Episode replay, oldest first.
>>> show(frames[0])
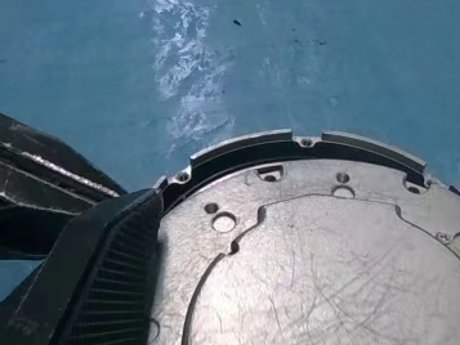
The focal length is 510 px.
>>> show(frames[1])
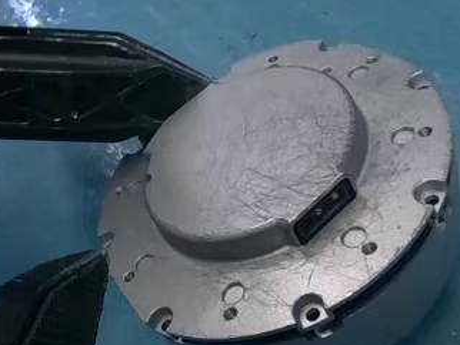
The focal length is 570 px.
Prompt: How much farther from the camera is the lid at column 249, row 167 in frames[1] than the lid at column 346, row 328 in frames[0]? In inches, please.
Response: 1.6 inches

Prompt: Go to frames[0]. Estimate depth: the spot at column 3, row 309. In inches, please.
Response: ~2.6 inches

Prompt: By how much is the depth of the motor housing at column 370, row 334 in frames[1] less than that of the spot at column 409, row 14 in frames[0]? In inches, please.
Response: 4.5 inches

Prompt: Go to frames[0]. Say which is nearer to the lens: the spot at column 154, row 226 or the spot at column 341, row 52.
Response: the spot at column 154, row 226

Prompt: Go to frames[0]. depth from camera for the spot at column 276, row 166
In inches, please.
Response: ~4.6 inches

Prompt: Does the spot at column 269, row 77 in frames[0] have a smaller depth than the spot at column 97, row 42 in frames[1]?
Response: nope

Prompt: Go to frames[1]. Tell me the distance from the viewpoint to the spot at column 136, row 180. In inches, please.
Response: ~5.8 inches

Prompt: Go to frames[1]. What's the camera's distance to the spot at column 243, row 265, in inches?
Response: ~4.7 inches

